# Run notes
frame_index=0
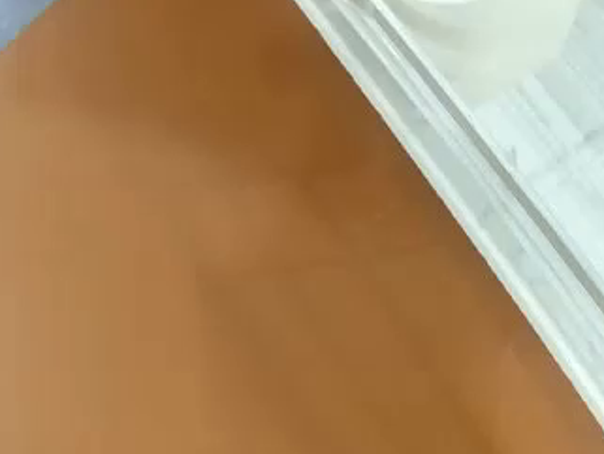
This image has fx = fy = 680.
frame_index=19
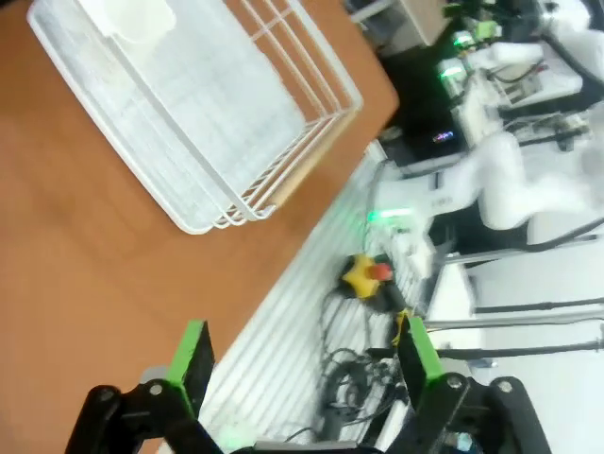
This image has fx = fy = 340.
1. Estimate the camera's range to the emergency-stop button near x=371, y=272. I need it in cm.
74.5 cm
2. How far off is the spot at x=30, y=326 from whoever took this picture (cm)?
27.7 cm
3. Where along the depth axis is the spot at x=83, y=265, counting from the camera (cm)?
33.5 cm
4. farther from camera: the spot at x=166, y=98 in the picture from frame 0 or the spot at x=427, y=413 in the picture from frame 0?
The spot at x=166, y=98 in the picture from frame 0
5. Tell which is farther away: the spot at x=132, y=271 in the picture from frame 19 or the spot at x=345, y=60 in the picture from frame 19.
The spot at x=345, y=60 in the picture from frame 19
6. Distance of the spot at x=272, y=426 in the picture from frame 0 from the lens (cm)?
30.1 cm
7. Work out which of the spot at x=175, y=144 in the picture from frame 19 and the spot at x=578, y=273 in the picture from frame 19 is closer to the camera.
The spot at x=175, y=144 in the picture from frame 19
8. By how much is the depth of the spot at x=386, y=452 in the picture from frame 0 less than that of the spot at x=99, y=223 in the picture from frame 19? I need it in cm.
6.9 cm
